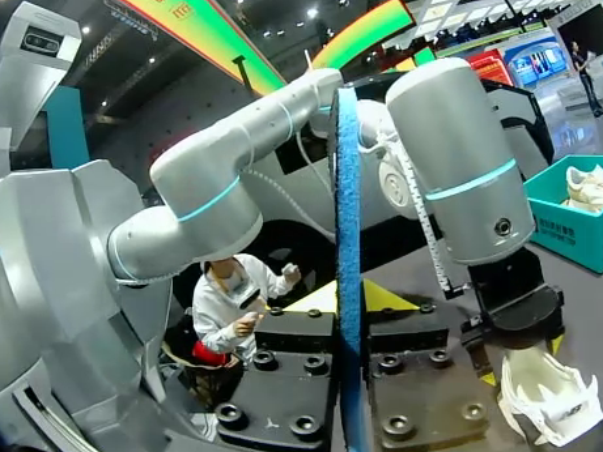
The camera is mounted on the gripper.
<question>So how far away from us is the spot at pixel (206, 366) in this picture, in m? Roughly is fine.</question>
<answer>1.7 metres</answer>
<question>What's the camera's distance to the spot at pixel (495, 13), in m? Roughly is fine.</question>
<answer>4.4 metres</answer>
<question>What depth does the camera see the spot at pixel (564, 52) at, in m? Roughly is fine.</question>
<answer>3.3 metres</answer>
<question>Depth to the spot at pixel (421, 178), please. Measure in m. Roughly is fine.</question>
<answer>0.2 metres</answer>
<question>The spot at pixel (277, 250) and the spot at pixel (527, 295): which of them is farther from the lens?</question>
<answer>the spot at pixel (277, 250)</answer>
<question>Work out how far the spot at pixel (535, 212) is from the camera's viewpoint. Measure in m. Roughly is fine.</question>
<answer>0.5 metres</answer>
